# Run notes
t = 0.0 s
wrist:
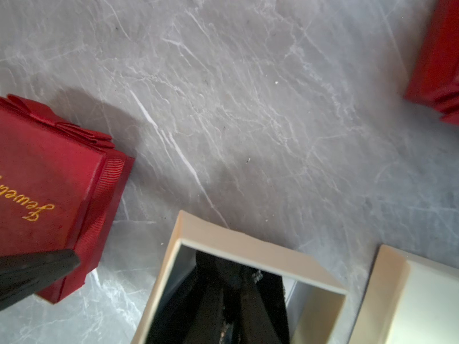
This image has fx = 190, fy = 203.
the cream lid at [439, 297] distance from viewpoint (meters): 0.10
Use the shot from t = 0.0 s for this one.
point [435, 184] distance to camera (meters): 0.12
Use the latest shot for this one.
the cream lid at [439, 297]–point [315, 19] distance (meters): 0.17
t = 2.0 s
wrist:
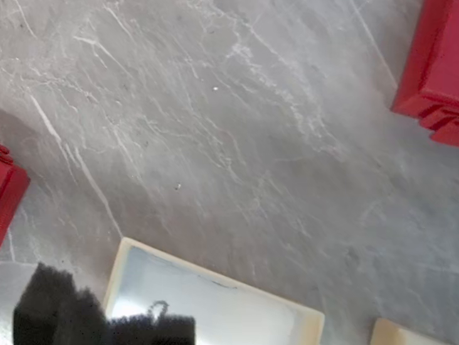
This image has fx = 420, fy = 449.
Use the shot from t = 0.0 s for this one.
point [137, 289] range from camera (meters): 0.14
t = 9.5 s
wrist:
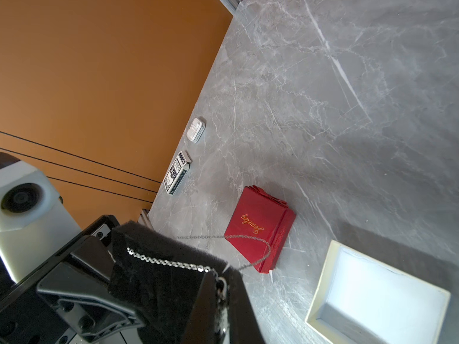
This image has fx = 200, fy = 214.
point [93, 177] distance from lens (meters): 0.57
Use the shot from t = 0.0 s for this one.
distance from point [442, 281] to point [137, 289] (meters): 0.19
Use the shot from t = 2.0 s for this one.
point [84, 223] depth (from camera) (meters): 0.22
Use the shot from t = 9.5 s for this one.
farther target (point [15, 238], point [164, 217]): point [164, 217]
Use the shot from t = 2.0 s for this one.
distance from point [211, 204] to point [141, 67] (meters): 0.08
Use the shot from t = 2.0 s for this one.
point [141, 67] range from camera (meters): 0.23
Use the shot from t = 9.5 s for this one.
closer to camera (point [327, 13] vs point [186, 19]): point [327, 13]
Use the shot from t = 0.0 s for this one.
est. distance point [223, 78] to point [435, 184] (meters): 0.15
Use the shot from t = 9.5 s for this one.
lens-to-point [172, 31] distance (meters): 0.58
